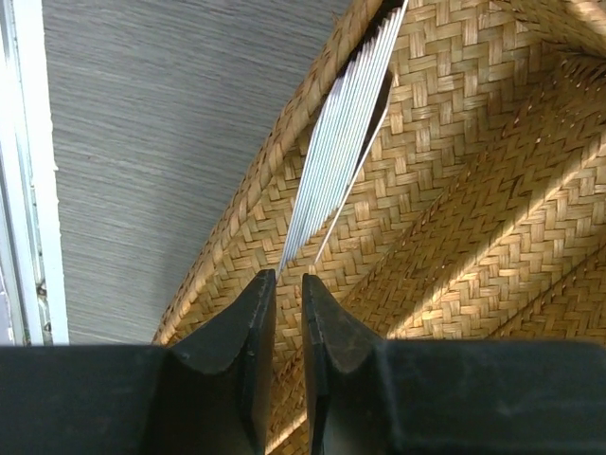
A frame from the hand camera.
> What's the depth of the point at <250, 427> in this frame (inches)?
roughly 3.0 in
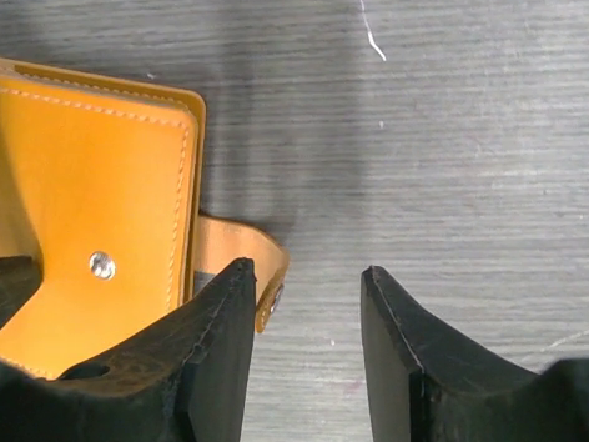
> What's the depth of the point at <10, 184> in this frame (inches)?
roughly 6.5 in
